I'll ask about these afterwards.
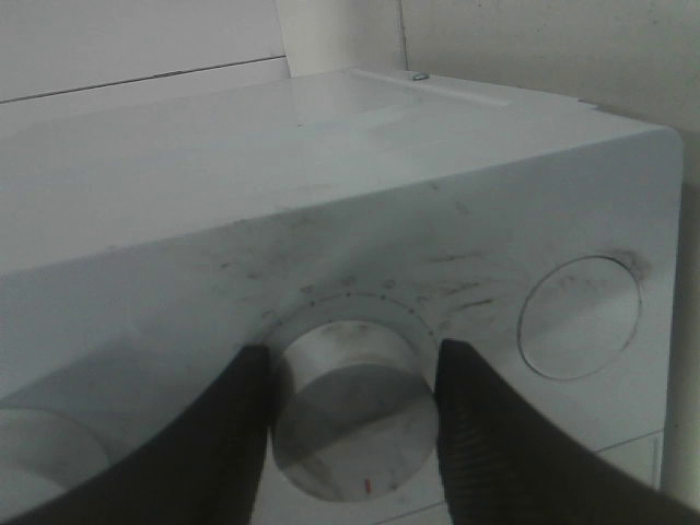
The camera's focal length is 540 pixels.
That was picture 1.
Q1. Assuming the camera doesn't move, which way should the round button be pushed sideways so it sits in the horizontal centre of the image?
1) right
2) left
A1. 2

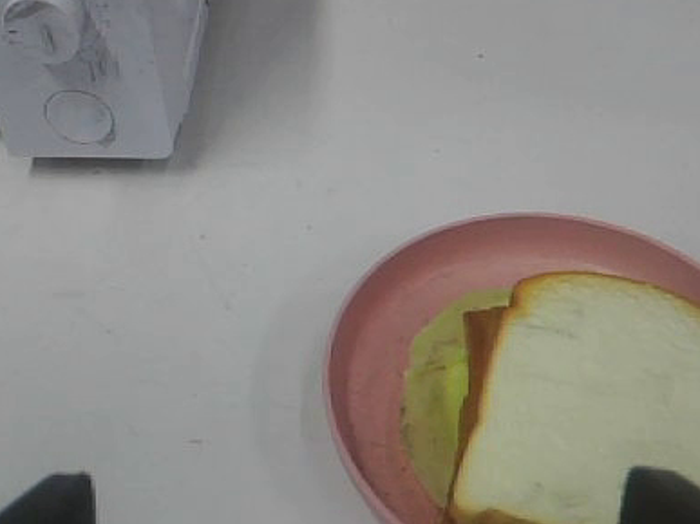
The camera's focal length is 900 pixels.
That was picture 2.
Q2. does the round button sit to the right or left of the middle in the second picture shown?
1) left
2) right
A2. 1

